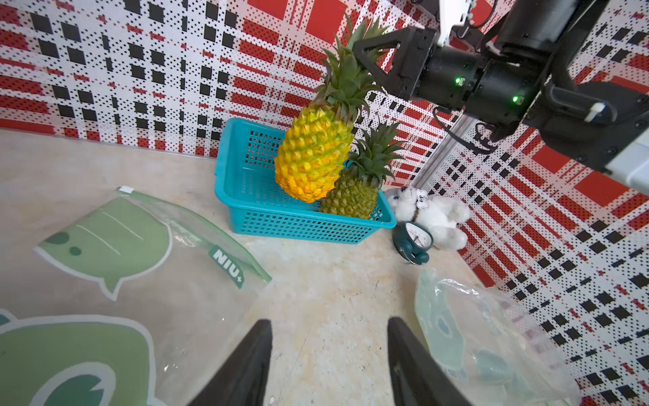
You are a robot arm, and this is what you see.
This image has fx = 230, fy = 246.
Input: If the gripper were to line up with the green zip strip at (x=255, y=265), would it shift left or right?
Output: Left.
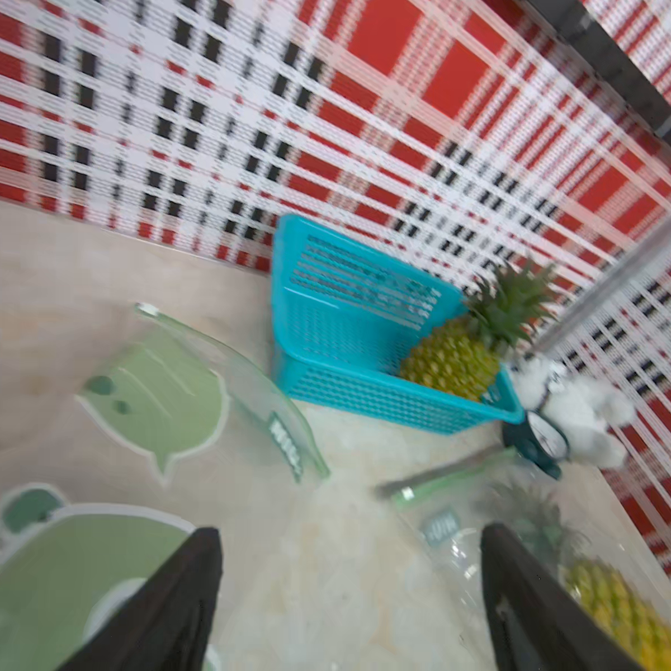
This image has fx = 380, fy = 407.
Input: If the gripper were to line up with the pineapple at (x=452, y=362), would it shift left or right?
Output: Right.
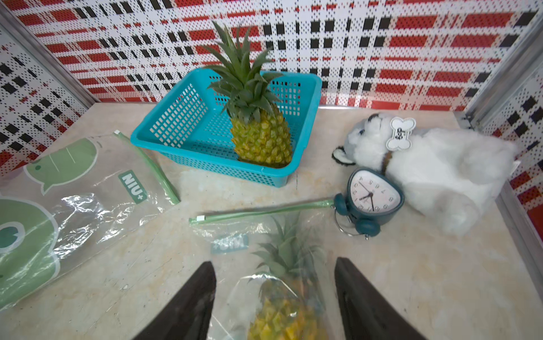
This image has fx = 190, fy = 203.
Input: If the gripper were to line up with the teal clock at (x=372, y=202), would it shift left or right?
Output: Right.
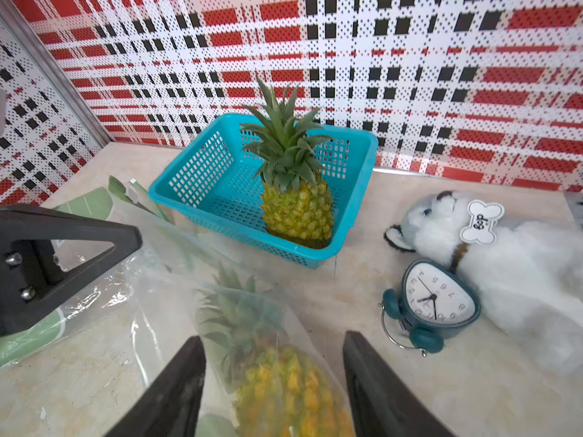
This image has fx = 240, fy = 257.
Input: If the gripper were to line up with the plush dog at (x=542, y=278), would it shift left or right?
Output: Right.
